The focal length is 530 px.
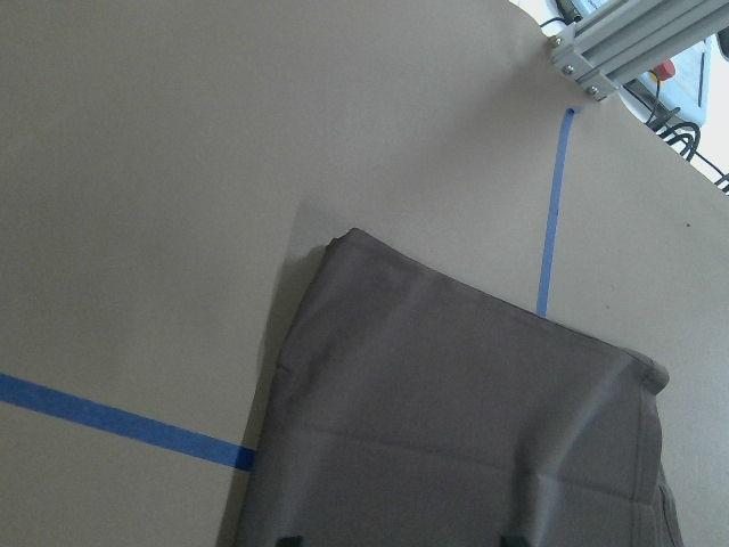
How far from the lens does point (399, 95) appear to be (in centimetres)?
36.3

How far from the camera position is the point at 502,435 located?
343 mm

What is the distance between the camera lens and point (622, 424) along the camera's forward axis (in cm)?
40.8

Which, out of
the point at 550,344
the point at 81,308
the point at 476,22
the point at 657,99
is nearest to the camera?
the point at 81,308

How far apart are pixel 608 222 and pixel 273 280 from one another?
31.7 centimetres

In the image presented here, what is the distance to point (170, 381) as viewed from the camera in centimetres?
24.6

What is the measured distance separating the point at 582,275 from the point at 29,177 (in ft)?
1.237

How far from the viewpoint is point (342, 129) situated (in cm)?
33.0

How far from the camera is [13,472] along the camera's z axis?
20.8cm

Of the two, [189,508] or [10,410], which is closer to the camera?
[10,410]

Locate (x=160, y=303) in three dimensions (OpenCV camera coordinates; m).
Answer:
(-0.097, 0.013, 0.251)

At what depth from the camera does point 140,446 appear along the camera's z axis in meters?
0.234

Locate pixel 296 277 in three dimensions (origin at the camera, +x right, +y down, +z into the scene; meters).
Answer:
(-0.038, 0.001, 0.292)

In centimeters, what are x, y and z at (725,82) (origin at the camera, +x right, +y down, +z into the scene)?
(58.3, -31.4, 85.3)

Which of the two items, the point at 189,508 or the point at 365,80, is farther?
the point at 365,80

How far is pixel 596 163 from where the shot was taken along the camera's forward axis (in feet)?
1.535

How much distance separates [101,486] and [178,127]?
17.5cm

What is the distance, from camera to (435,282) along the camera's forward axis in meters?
0.342

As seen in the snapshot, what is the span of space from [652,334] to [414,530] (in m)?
0.288

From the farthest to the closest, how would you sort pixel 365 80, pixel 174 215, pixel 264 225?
pixel 365 80, pixel 264 225, pixel 174 215

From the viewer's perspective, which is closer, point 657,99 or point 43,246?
point 43,246

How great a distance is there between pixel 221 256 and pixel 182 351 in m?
0.052

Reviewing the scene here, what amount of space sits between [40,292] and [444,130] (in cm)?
27.1
